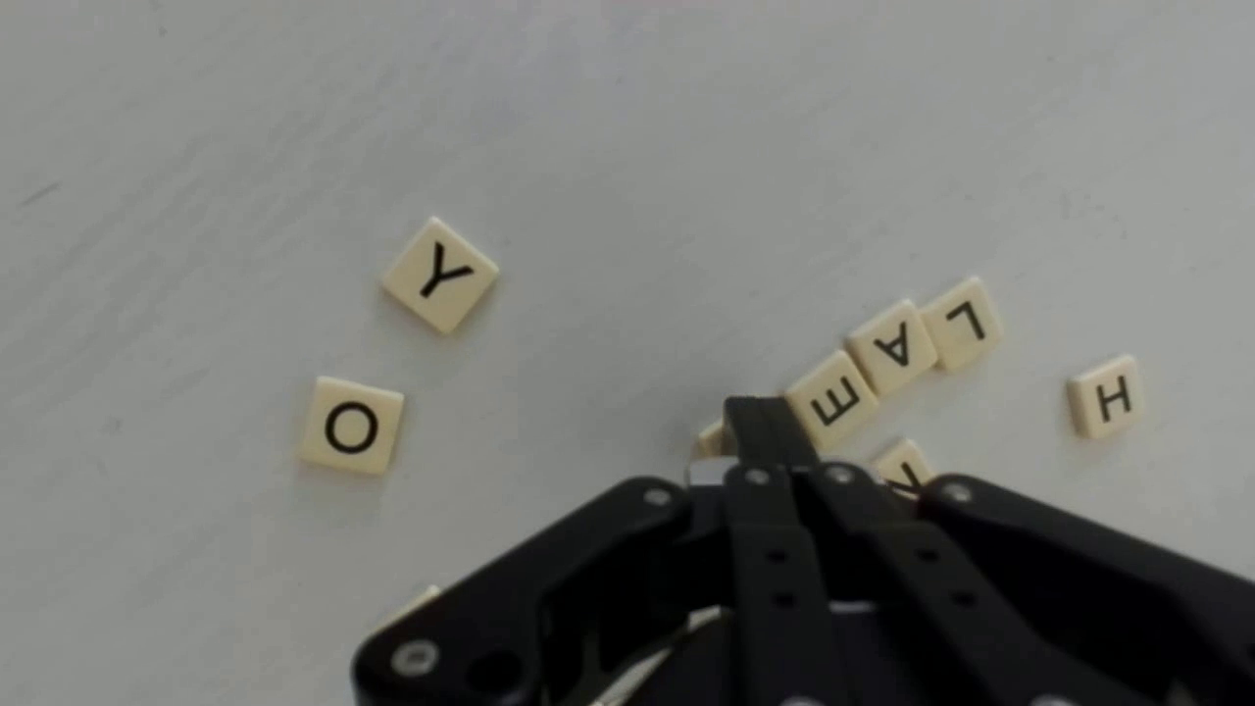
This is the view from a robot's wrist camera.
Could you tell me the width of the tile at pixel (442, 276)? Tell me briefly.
Maybe 0.018 metres.

